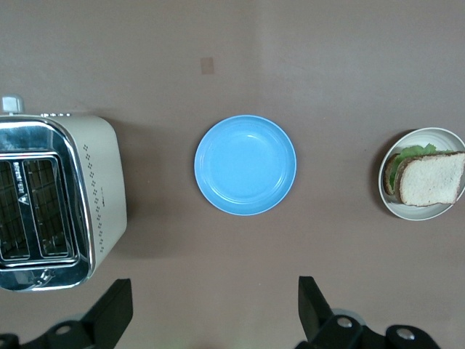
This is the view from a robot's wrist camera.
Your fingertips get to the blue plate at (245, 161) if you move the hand 3.2 centimeters to the right, 5.9 centimeters up and 40.2 centimeters forward.
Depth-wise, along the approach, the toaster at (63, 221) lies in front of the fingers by 22.4 centimeters.
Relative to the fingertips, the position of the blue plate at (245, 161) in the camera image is higher.
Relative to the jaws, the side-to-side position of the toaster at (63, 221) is 22.9 centimeters to the left.
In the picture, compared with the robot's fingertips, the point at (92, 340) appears lower.
